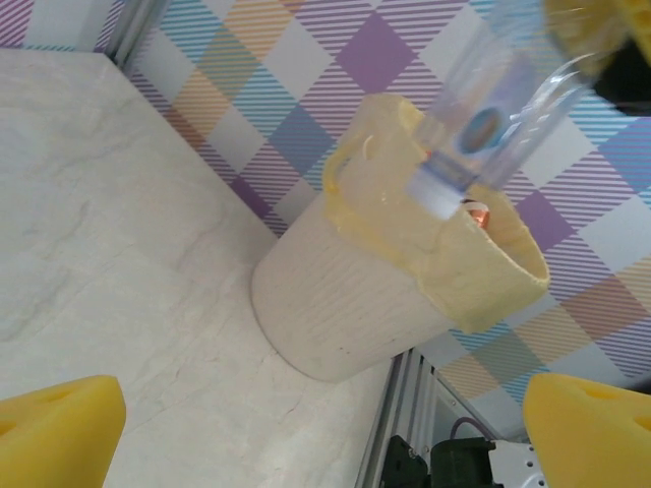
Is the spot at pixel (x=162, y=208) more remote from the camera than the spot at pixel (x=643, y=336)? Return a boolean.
false
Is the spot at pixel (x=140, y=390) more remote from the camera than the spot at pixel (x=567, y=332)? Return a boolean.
false
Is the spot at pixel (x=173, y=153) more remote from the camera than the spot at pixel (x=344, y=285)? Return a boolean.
true
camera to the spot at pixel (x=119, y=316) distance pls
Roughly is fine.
402mm
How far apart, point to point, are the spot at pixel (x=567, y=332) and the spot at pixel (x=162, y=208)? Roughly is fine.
658mm
